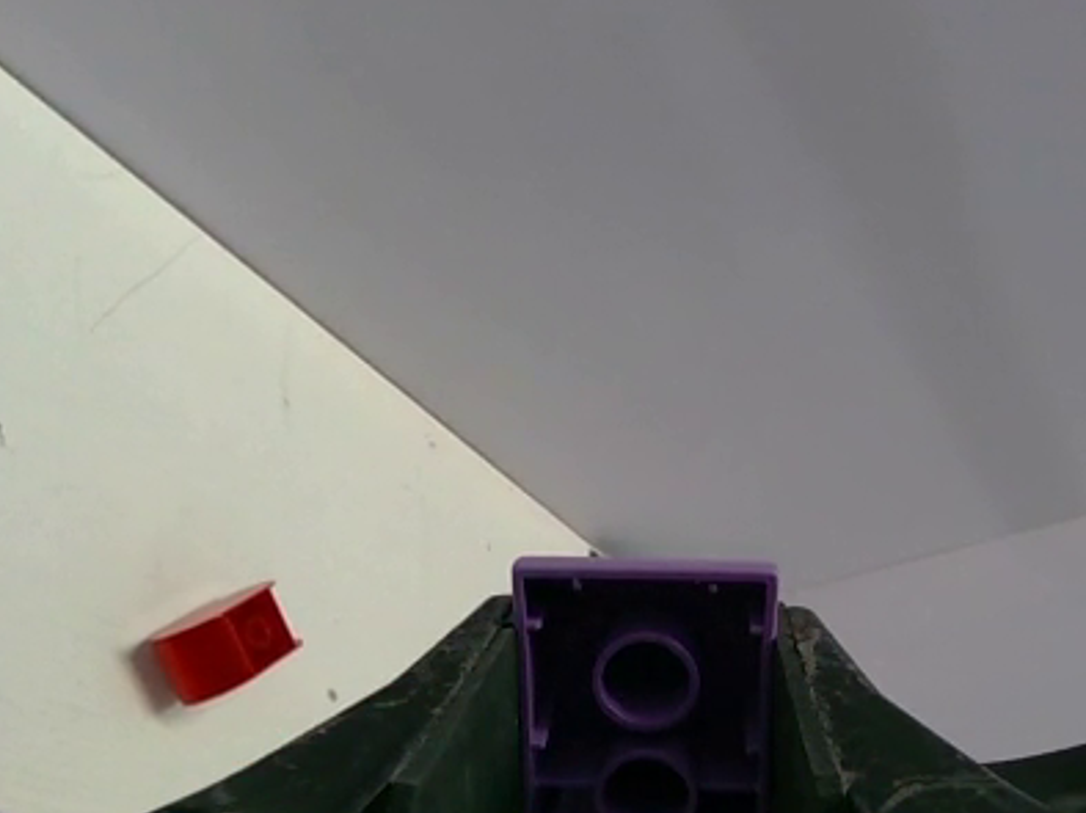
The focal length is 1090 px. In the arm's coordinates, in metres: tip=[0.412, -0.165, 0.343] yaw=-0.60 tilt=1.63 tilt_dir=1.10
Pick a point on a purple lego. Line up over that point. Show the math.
Purple lego: pixel (646, 654)
Going straight down, the gripper lands: left of the picture
Error right in the picture ≈ -0.007 m (measured parallel to the ground, though from here the point appears right of the landing spot)
Error up in the picture ≈ -0.011 m
Picture right, in the arm's axes = (cos(yaw), sin(yaw)) = (cos(-0.60), sin(-0.60)) = (0.825, -0.565)
Picture up, in the arm's axes = (-sin(yaw), cos(yaw)) = (0.565, 0.825)
Move = error right × picture right + error up × picture up = -0.007 × (0.825, -0.565) + (-0.011) × (0.565, 0.825) = (-0.012, -0.005) m
Goal = tip + move = (0.412, -0.165) + (-0.012, -0.005) = (0.400, -0.170) m
Distance to move = √((-0.012)² + (-0.005)²) = 0.013 m
Already lined up (within 0.02 m)? 0.013 < 0.02, so yes
